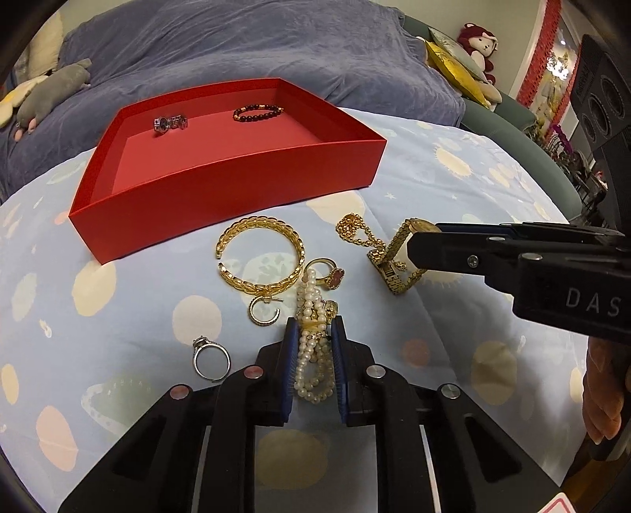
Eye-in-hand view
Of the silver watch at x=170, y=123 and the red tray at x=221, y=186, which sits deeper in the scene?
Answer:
The silver watch
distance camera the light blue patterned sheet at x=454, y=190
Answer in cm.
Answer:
25.2cm
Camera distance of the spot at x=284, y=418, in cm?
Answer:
6.6cm
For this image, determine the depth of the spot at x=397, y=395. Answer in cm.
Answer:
6.5cm
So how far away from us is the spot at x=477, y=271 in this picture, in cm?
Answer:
8.7cm
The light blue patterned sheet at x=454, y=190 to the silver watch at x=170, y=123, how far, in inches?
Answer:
14.7in
